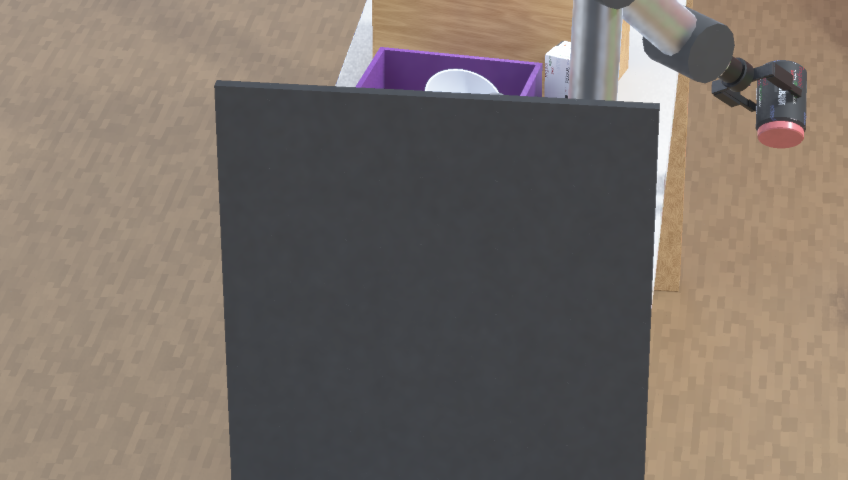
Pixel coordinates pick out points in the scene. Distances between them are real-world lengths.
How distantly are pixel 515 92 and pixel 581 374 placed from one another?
33.17 inches

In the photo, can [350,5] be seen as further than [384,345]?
Yes

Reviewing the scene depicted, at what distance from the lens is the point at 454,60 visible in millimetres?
4991

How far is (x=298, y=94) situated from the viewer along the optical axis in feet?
13.559

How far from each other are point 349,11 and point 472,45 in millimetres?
2630

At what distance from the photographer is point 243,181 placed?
165.94 inches

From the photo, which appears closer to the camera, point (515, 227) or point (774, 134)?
point (515, 227)

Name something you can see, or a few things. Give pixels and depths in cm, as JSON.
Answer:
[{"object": "jar", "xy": [781, 109], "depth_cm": 474.5}]

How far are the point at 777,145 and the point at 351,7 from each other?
307.6 cm

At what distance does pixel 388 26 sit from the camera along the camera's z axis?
5146 mm

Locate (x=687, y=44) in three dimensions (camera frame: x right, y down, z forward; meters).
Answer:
(0.433, -0.321, 4.552)

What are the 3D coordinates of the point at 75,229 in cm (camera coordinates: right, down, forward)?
(-82.7, -2.5, 657.3)

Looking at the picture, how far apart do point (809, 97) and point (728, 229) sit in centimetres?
77.7

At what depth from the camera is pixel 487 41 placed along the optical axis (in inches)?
200.11

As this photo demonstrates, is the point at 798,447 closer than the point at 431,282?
No

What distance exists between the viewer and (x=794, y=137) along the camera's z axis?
4.762m

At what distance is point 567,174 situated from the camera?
13.578 feet

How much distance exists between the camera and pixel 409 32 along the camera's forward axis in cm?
513.5
